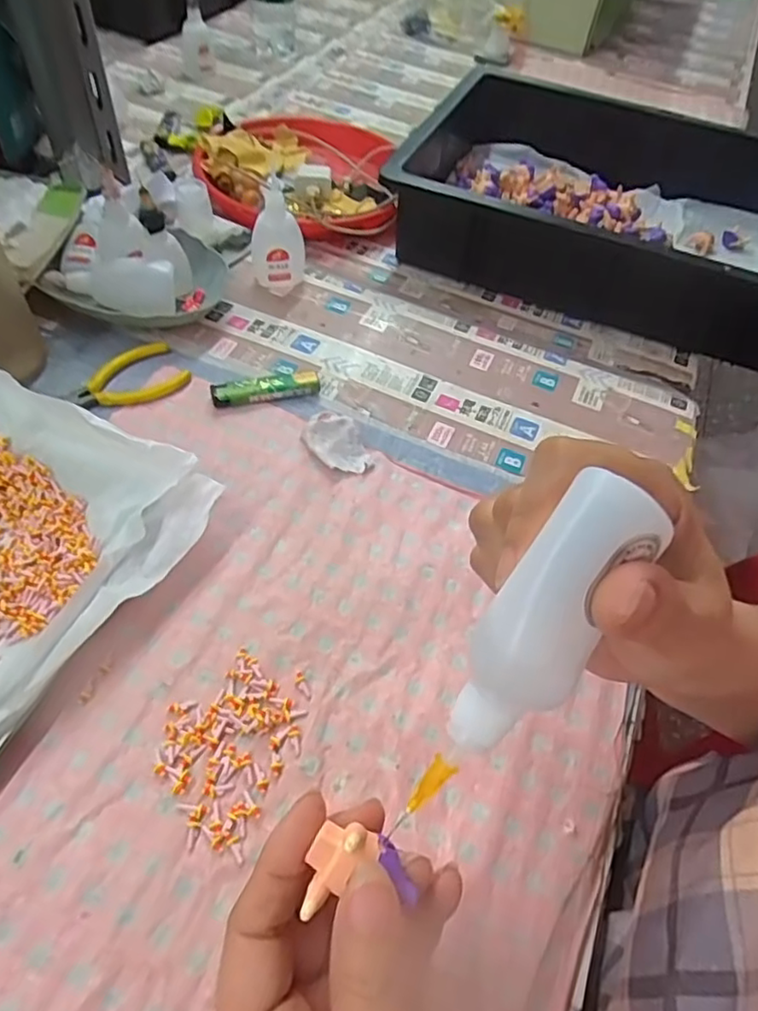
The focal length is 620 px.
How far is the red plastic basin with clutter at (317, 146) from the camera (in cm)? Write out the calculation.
Opposite edges: (192, 156), (390, 155)
True span ≈ 22.8 cm
Span in pixels = √((390 − 192)² + (156 − 155)²) = 198 px
Distance from the camera = focal length × true span ÷ span in pixels = 620 × 22.8 ÷ 198 = 71.4 cm
